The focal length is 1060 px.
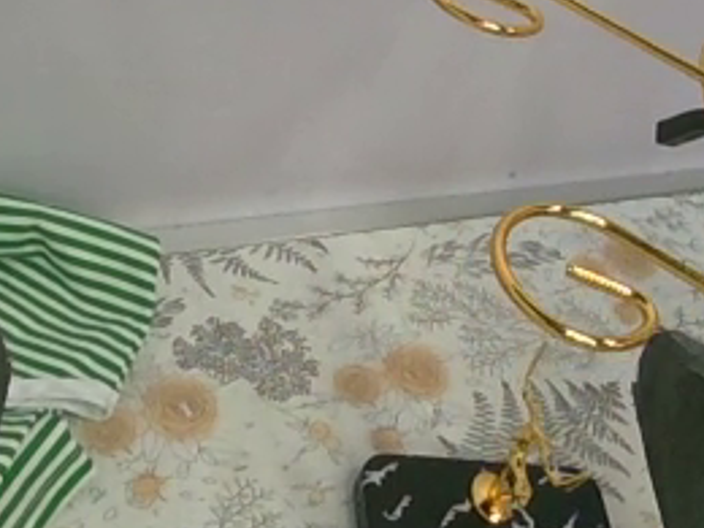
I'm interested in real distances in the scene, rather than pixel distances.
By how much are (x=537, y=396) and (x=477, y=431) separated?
54mm

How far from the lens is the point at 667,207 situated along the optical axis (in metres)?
0.821

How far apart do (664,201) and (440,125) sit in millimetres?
220

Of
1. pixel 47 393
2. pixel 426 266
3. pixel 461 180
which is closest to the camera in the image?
pixel 47 393

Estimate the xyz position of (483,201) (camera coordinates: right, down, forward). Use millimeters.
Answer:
(95, -46, 767)

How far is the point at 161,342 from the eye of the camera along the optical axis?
1.971 ft

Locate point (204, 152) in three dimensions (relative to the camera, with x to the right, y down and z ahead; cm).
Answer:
(-9.0, -6.8, 63.9)

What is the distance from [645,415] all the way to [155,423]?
44.4 centimetres

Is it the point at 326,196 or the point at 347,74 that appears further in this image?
the point at 326,196

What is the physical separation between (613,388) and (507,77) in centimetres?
21.3

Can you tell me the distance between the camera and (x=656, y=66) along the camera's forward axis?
756mm

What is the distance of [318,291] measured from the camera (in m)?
0.660

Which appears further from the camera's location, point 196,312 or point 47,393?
point 196,312

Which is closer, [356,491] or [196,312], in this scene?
[356,491]

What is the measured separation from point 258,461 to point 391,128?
0.244 meters

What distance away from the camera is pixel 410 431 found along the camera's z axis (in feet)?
1.993

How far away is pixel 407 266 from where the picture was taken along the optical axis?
2.285 feet

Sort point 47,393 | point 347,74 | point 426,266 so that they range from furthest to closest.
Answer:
point 426,266 → point 347,74 → point 47,393

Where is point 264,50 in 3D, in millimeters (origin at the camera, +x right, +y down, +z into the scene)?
(-50, -122, 593)

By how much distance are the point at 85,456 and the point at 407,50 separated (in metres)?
0.304

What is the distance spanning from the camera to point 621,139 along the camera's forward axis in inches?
31.92

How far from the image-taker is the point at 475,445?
61.5 centimetres

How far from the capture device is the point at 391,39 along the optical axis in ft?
2.052
